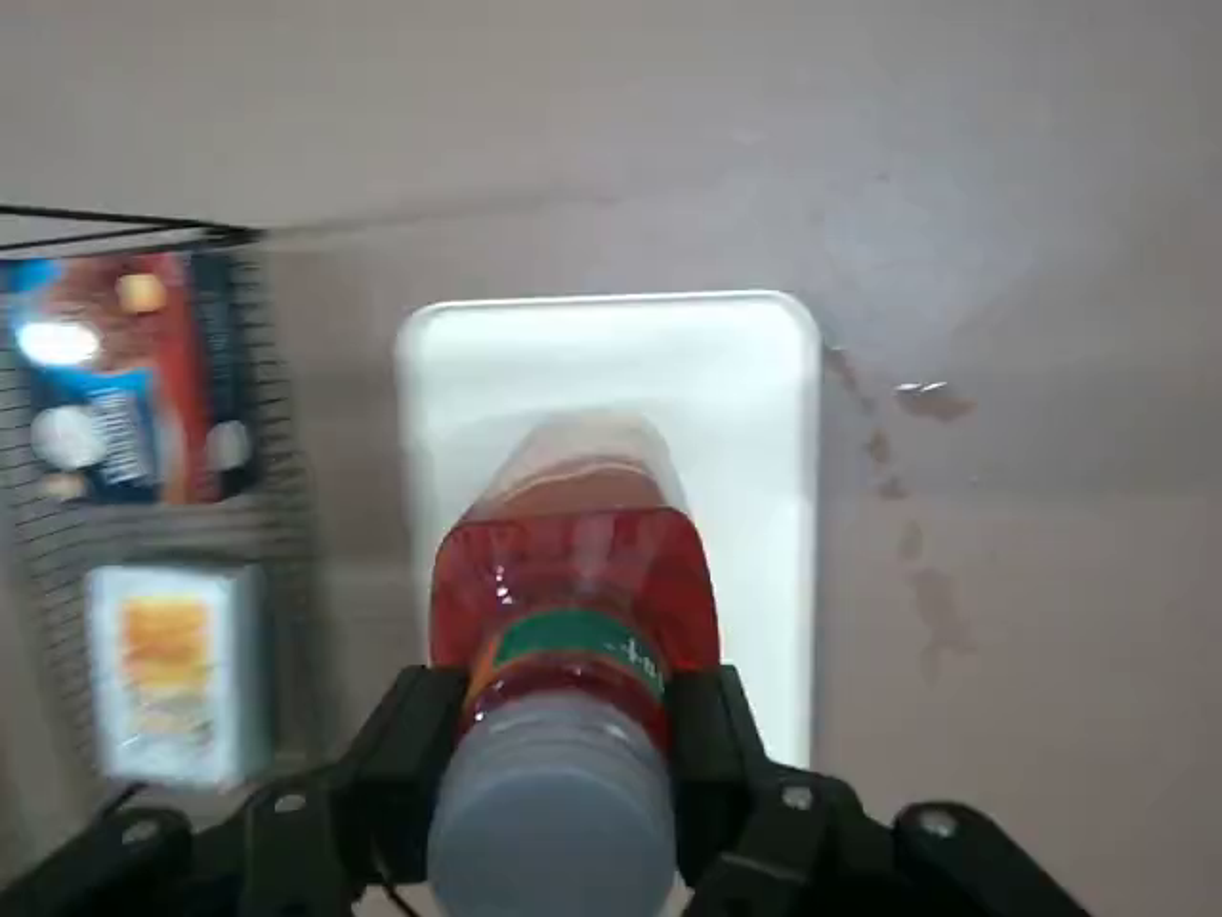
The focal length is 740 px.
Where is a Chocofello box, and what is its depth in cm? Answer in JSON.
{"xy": [104, 329], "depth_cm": 43.3}
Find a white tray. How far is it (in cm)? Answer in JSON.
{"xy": [718, 367], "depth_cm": 46.2}
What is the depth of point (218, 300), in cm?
45.5
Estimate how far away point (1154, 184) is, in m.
0.419
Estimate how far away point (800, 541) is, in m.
0.480
